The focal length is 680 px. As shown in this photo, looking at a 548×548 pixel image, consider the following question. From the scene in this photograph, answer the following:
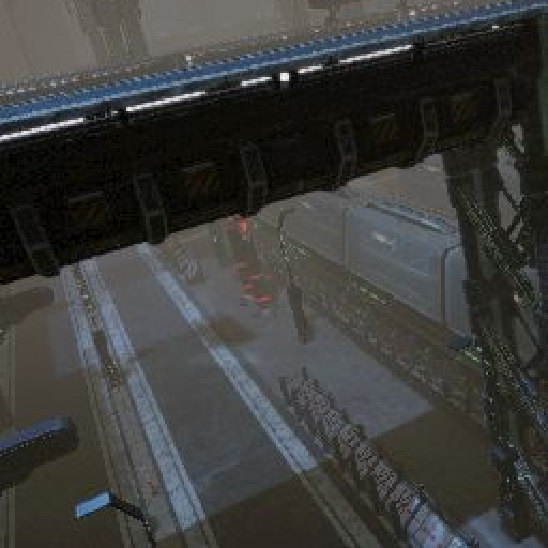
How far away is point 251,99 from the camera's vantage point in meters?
8.70

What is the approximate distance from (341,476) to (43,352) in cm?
2060

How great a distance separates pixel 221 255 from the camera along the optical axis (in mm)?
41516

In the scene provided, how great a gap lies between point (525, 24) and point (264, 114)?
4249mm

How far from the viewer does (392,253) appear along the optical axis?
26.5 m

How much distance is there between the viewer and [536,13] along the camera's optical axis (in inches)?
341

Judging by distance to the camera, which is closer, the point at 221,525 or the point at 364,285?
the point at 221,525

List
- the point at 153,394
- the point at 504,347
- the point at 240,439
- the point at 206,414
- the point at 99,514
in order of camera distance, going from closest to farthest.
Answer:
the point at 504,347, the point at 99,514, the point at 240,439, the point at 206,414, the point at 153,394

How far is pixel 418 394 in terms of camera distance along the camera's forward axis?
910 inches

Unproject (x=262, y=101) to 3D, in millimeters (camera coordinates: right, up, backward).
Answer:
(-73, 2149, -8744)

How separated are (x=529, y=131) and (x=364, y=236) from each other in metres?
18.0

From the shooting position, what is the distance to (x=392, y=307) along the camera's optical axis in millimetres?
26913

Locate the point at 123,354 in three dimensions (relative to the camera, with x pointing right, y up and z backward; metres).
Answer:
(-6.51, -3.68, -33.41)

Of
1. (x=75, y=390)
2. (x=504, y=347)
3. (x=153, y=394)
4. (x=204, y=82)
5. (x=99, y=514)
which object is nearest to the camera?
(x=204, y=82)

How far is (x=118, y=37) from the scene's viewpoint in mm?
46115

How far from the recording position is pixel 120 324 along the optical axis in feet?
122

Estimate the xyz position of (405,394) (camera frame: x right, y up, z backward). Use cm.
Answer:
(468, -420, -2335)

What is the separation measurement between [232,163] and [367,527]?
12.4 meters

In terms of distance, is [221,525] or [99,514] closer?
[221,525]

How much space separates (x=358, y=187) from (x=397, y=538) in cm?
3827

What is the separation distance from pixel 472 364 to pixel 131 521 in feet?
37.4

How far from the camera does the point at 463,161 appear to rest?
13140 millimetres

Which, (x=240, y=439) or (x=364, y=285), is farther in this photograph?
(x=364, y=285)
